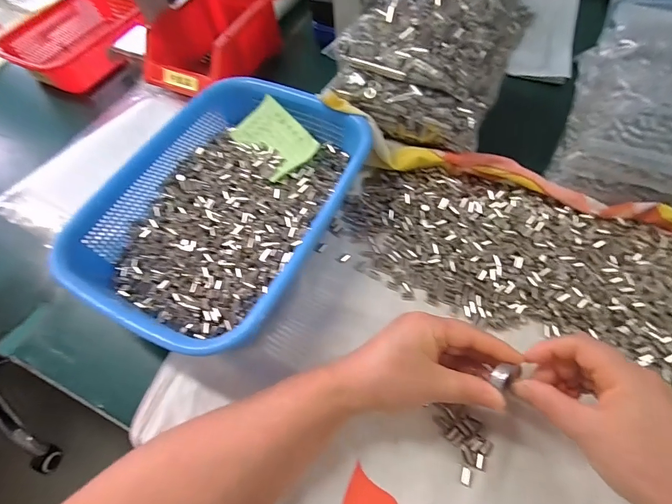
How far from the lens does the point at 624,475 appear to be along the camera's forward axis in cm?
21.2

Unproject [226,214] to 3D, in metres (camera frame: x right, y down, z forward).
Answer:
(-0.113, -0.039, 0.370)

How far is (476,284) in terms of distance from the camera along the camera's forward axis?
34.2cm

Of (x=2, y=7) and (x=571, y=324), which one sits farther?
(x=2, y=7)

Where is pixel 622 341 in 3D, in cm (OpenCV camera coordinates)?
(24.6, 7.7, 30.8)

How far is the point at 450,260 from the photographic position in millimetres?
355

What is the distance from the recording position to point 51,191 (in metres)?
0.397

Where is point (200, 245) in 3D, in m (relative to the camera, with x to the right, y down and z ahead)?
(-0.132, -0.007, 0.350)

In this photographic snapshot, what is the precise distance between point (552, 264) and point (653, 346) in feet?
0.334

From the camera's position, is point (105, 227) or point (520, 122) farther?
point (520, 122)

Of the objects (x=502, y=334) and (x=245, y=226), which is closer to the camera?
(x=502, y=334)

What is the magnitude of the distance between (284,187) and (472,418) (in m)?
0.273

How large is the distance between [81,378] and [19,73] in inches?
21.88

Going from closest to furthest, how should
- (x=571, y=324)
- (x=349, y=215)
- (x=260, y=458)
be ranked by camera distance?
(x=260, y=458), (x=571, y=324), (x=349, y=215)

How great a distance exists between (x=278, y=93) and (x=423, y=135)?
0.550 ft

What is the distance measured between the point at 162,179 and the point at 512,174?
366 mm

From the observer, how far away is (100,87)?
551 mm

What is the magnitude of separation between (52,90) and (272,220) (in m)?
0.438

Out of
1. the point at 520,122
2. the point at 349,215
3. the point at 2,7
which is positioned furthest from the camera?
the point at 2,7

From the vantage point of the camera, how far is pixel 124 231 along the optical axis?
36.2cm

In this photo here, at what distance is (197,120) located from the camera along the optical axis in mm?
397

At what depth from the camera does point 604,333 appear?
0.314 m

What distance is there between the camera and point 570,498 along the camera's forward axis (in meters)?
0.259
